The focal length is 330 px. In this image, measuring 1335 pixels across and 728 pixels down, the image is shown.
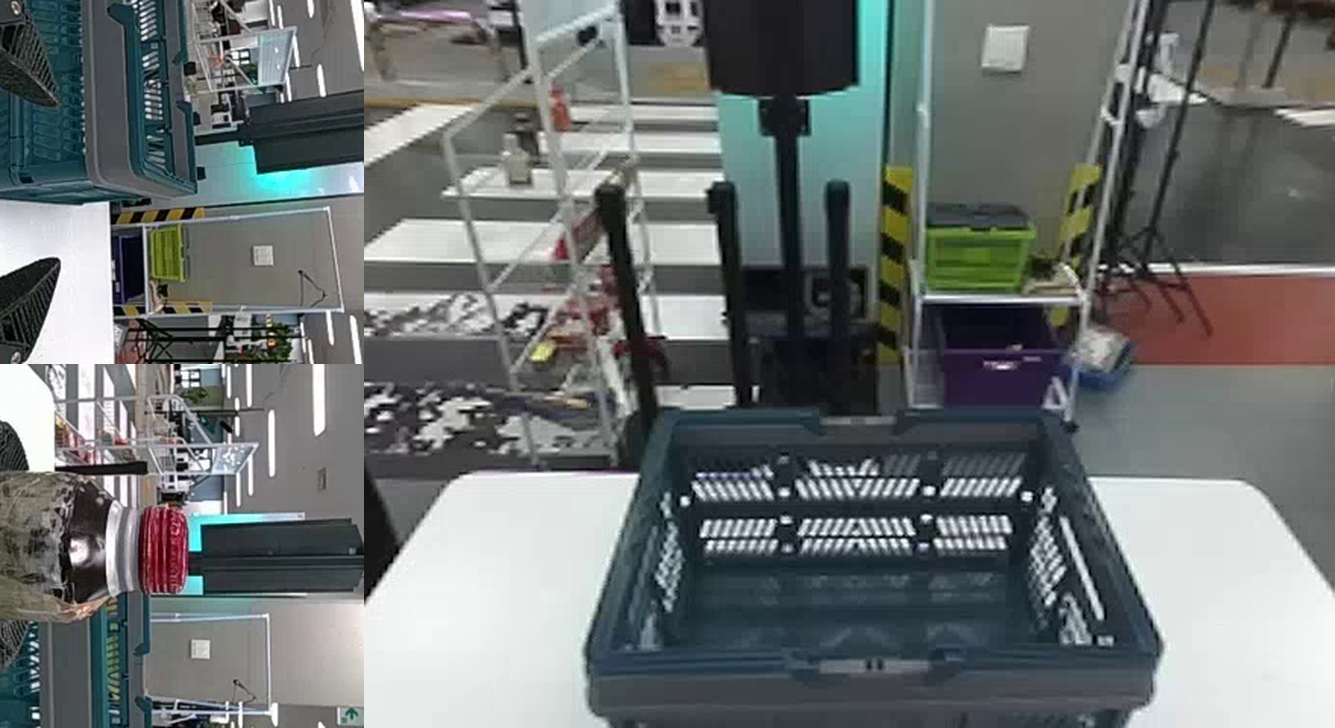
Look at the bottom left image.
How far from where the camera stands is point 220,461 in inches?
82.17

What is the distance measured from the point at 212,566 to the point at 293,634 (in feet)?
3.560

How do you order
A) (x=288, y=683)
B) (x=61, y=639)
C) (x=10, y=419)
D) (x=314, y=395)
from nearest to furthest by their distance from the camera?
(x=61, y=639) < (x=10, y=419) < (x=288, y=683) < (x=314, y=395)

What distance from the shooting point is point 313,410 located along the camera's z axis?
4.582m

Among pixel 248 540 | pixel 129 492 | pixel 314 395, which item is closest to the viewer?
pixel 248 540

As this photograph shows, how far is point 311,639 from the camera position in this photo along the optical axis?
7.419 feet

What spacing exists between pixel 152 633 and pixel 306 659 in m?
1.042

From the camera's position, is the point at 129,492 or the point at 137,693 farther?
the point at 129,492

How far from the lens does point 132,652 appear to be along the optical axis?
0.578 metres

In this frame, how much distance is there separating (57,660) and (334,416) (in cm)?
444.1

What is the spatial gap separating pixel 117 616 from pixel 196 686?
192.0 centimetres

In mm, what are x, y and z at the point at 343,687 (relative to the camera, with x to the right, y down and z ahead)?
(1043, 925, 2251)

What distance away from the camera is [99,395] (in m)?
3.954

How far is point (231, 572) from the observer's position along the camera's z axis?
157.0cm

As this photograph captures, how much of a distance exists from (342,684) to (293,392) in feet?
14.988

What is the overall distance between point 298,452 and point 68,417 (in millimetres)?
3405

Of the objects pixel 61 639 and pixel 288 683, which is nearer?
pixel 61 639

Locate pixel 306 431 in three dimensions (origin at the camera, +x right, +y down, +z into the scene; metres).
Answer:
(1.712, -1.588, 4.723)

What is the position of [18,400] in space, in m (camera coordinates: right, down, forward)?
(-0.311, -0.277, 0.592)

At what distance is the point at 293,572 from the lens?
1571 millimetres

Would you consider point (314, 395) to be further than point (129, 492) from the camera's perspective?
No

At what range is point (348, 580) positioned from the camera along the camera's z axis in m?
1.602

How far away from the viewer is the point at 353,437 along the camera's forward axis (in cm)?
355.5
